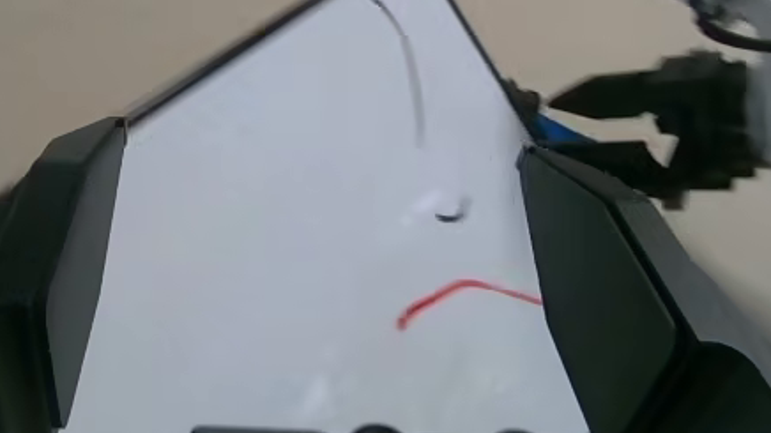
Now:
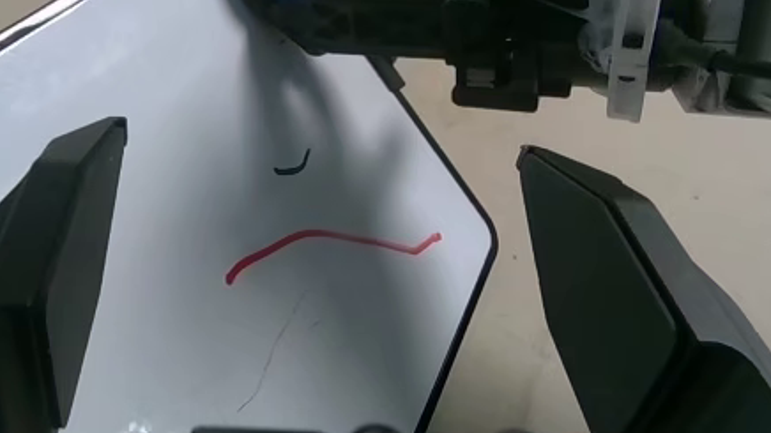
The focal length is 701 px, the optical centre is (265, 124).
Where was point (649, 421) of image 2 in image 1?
on the gripper
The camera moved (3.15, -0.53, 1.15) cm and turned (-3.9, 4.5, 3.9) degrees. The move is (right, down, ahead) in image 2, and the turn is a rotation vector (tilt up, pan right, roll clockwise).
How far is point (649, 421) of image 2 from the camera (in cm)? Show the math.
In image 1: it moves with the camera, so can't triangulate
Estimated depth: about 8.5 cm
